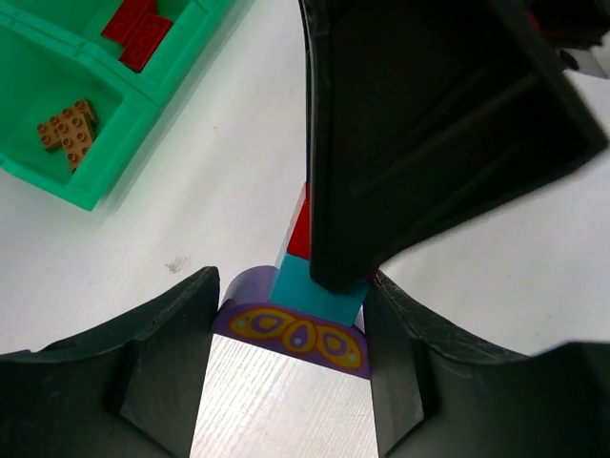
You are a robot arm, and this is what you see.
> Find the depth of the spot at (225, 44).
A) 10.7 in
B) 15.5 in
B
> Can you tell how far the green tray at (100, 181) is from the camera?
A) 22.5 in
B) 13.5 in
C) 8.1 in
B
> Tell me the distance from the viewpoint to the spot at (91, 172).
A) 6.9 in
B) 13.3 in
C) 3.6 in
B
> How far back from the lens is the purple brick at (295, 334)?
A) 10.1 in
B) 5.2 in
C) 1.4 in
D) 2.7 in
B
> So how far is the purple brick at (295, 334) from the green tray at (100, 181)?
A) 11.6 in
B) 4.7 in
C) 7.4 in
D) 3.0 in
A
